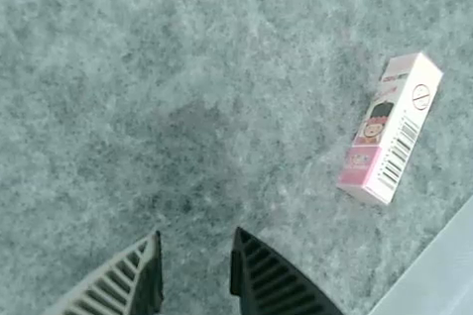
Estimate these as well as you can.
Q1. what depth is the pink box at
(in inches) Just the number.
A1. 7.8

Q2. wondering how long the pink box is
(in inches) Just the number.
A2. 2.8

